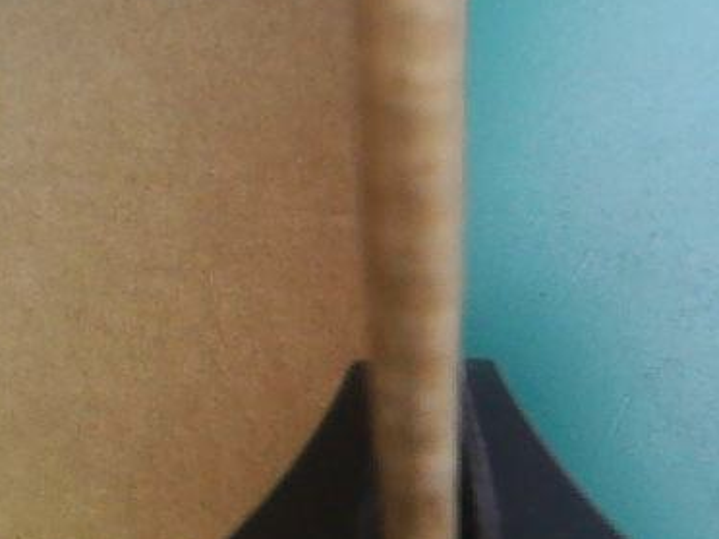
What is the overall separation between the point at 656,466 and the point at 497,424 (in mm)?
262

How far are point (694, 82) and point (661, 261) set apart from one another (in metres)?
0.08

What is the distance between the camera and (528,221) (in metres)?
0.38

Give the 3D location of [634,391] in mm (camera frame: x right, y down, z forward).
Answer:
(101, 44, 351)

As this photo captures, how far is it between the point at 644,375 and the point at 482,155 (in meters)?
0.11

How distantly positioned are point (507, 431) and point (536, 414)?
265mm

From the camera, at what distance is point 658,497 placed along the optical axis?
1.118ft

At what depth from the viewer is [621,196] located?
1.212 feet

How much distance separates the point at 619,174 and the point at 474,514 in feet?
1.00

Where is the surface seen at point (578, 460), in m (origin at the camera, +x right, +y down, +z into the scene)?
(0.079, 0.069, 0.351)

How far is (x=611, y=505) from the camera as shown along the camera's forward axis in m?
0.34

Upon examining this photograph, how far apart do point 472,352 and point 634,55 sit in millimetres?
139

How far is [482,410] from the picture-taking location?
0.11 m

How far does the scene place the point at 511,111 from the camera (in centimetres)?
39.0

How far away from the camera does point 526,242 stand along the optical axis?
375 millimetres

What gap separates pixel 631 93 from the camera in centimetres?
37.8

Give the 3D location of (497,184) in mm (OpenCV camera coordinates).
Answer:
(56, -34, 384)

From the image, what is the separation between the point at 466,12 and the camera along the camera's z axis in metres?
0.41
